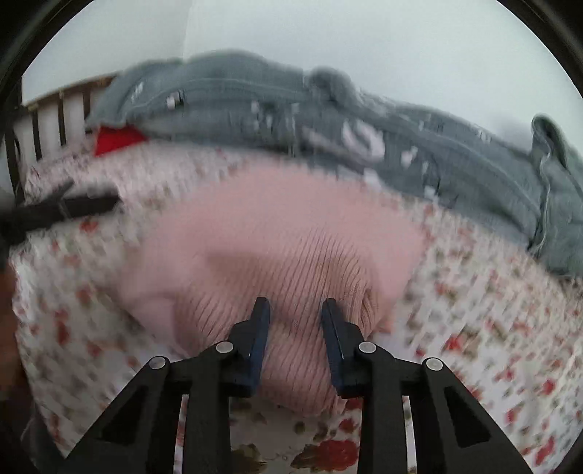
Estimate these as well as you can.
Locate the pink sweater with one point.

<277, 248>

Kindly provide the distance between pixel <416, 366> and pixel <449, 119>. Give it in millimetres.

700

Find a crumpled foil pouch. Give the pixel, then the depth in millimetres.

No crumpled foil pouch visible.

